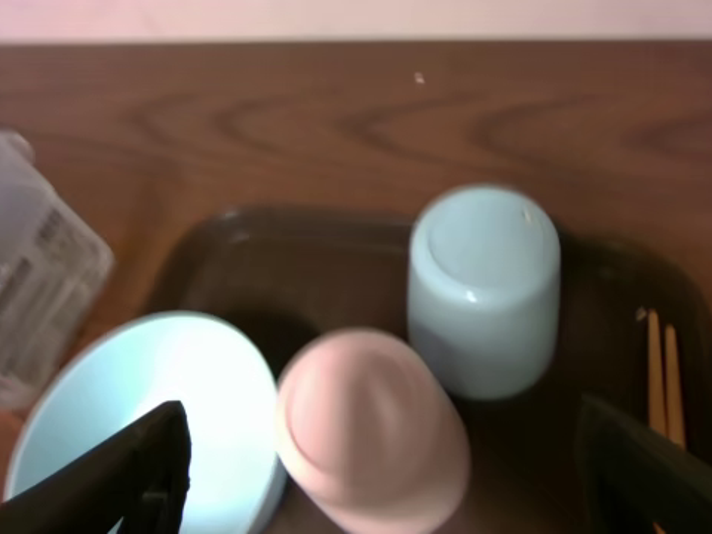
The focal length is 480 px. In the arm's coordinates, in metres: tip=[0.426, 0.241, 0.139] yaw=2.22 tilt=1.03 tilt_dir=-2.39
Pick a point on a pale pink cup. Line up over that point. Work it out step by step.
Pale pink cup: at (370, 429)
Spot straight below the gripper: (422, 492)
Gap right in the image ≈ -0.016 m
Gap up in the image ≈ 0.018 m
Image right, in the arm's axes = (cos(yaw), sin(yaw)) = (cos(2.22), sin(2.22)) = (-0.605, 0.797)
Image up, in the arm's axes = (-sin(yaw), cos(yaw)) = (-0.797, -0.605)
Move = gap right × image right + gap up × image up = -0.016 × (-0.605, 0.797) + 0.018 × (-0.797, -0.605) = (-0.005, -0.024) m
Target = tip + move = (0.426, 0.241) + (-0.005, -0.024) = (0.421, 0.217) m
Length of the move = √((-0.005)² + (-0.024)²) = 0.025 m
Lined up already (within 0.02 m)? 0.025 ≥ 0.02, so no
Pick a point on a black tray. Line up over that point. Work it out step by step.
Black tray: at (294, 272)
Spot straight below the gripper: (422, 492)
Gap right in the image ≈ -0.081 m
Gap up in the image ≈ 0.134 m
Image right, in the arm's axes = (cos(yaw), sin(yaw)) = (cos(2.22), sin(2.22)) = (-0.605, 0.797)
Image up, in the arm's axes = (-sin(yaw), cos(yaw)) = (-0.797, -0.605)
Move = gap right × image right + gap up × image up = -0.081 × (-0.605, 0.797) + 0.134 × (-0.797, -0.605) = (-0.058, -0.146) m
Target = tip + move = (0.426, 0.241) + (-0.058, -0.146) = (0.368, 0.095) m
Length of the move = √((-0.058)² + (-0.146)²) = 0.157 m
Lined up already (within 0.02 m)? 0.157 ≥ 0.02, so no
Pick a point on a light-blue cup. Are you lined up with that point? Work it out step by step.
Light-blue cup: at (485, 239)
Spot straight below the gripper: (422, 492)
Gap right in the image ≈ 0.028 m
Gap up in the image ≈ 0.087 m
Image right, in the arm's axes = (cos(yaw), sin(yaw)) = (cos(2.22), sin(2.22)) = (-0.605, 0.797)
Image up, in the arm's axes = (-sin(yaw), cos(yaw)) = (-0.797, -0.605)
Move = gap right × image right + gap up × image up = 0.028 × (-0.605, 0.797) + 0.087 × (-0.797, -0.605) = (-0.086, -0.030) m
Target = tip + move = (0.426, 0.241) + (-0.086, -0.030) = (0.340, 0.211) m
Length of the move = √((-0.086)² + (-0.030)²) = 0.091 m
Lined up (within 0.02 m)? 0.091 ≥ 0.02, so no
